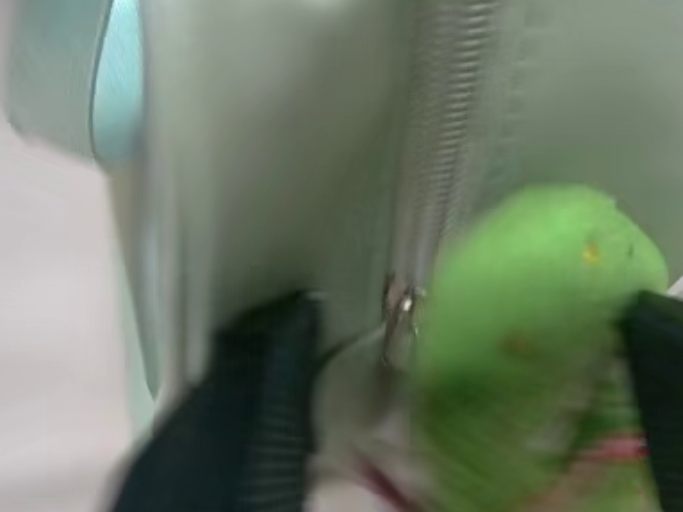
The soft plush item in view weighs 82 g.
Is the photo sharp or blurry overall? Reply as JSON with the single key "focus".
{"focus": "blurry"}
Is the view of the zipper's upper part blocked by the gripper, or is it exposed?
The upper part of the zipper is exposed.
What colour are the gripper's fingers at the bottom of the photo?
The gripper's fingers are black.
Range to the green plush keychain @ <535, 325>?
9.4cm
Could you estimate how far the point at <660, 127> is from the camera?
9.3cm
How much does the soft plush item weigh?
82 g
